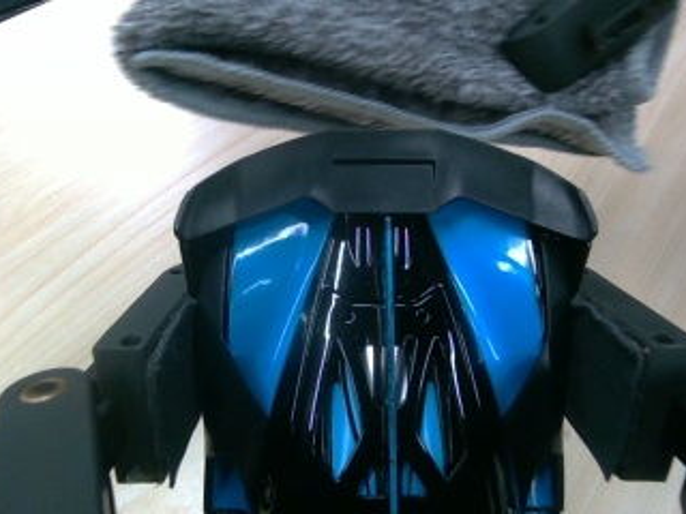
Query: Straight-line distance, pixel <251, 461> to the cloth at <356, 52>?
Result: The distance separating pixel <251, 461> and the cloth at <356, 52> is roughly 10.0 centimeters.
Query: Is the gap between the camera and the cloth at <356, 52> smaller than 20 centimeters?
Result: yes
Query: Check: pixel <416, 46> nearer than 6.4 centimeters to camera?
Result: no
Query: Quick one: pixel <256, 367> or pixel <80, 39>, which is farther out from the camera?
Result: Looking at pixel <80, 39> and pixel <256, 367>, the one further back is pixel <80, 39>.
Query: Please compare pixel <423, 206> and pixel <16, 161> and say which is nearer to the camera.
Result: Comparing pixel <423, 206> and pixel <16, 161>, the smaller distance from the camera belongs to pixel <423, 206>.
